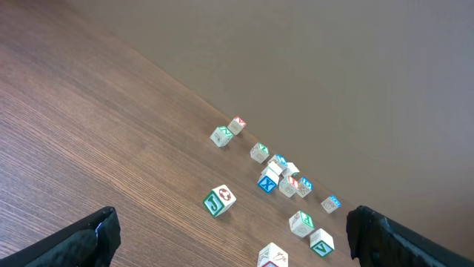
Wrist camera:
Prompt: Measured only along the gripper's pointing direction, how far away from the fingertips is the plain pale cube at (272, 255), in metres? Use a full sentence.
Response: The approach-axis offset between the TCP and the plain pale cube at (272, 255) is 0.140 metres.

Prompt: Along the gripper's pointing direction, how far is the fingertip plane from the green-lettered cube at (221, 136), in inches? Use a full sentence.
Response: The forward offset of the green-lettered cube at (221, 136) from the gripper's fingertips along the gripper's pointing direction is 14.4 inches.

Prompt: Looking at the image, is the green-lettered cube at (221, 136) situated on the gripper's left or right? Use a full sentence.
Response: With the gripper as reference, the green-lettered cube at (221, 136) sits to the left.

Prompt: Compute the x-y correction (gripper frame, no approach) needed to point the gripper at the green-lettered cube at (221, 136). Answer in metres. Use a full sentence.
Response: It's 0.034 metres left and 0.147 metres down in the gripper's frame.

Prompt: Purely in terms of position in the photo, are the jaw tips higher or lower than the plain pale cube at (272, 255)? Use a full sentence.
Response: The jaw tips are higher in the photo.

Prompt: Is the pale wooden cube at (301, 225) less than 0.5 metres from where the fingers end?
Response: Yep

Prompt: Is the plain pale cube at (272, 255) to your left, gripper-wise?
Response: Nope

